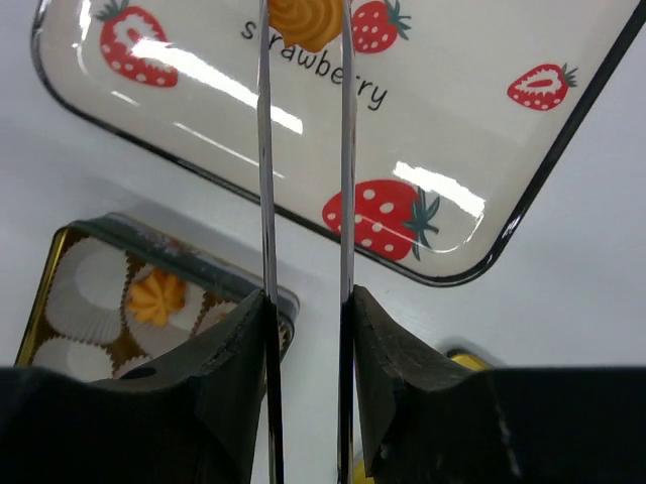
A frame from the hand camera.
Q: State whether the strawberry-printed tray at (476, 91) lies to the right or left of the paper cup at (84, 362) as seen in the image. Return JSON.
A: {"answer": "right"}
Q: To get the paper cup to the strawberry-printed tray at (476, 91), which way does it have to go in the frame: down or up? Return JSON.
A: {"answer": "up"}
